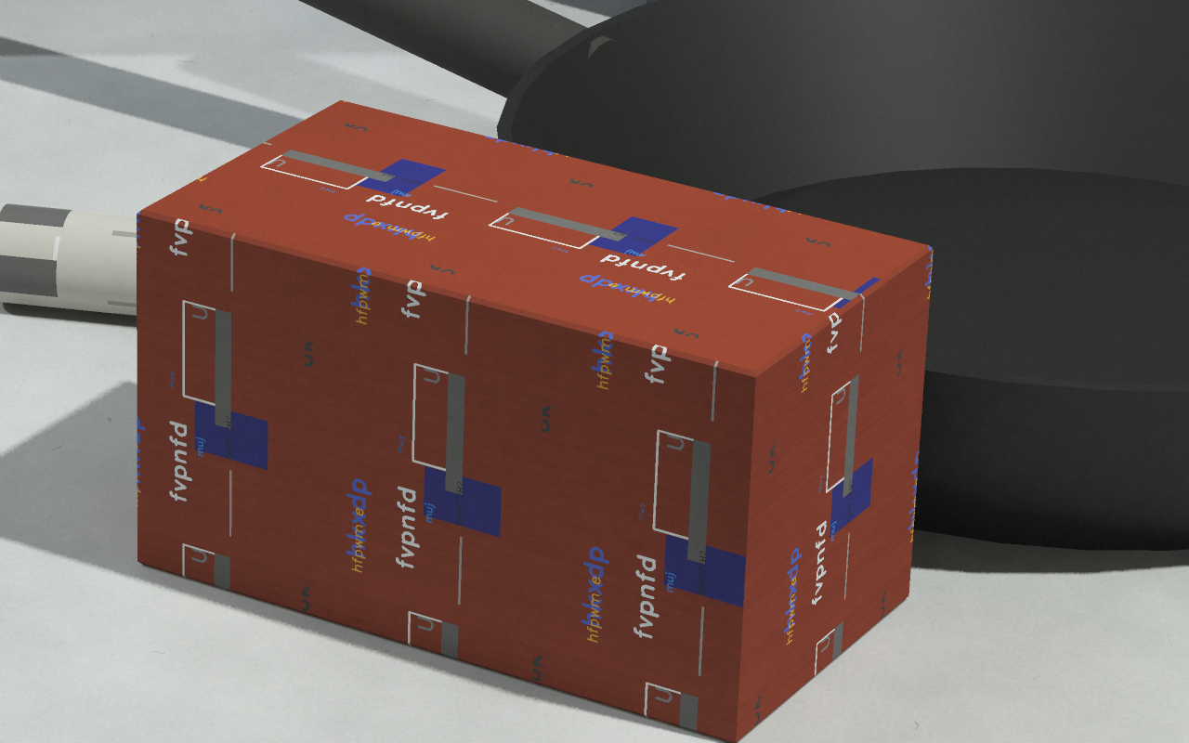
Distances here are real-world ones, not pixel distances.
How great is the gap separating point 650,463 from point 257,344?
83mm

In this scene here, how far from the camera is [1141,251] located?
1.075 metres

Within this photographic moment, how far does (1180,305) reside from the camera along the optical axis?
104.9 centimetres

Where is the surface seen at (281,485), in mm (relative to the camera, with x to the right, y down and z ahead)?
(-58, 21, 902)

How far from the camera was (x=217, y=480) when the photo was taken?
0.909 metres

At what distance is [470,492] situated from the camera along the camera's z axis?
88.0 cm

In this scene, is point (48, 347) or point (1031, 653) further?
point (48, 347)

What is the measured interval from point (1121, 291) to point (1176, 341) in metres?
0.027

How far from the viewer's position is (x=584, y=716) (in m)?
0.878

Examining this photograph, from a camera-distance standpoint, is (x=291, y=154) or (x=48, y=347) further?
(x=48, y=347)

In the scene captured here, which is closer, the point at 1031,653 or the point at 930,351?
the point at 1031,653

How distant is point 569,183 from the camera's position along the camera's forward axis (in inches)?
36.06

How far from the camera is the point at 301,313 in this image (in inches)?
34.87

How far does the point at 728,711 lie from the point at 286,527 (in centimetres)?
9.4

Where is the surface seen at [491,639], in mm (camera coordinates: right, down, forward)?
(-19, 49, 890)

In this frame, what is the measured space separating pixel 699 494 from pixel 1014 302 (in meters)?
0.208

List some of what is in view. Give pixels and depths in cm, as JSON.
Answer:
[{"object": "box", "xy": [531, 411], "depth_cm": 86.7}]

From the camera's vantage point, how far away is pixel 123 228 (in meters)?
1.024
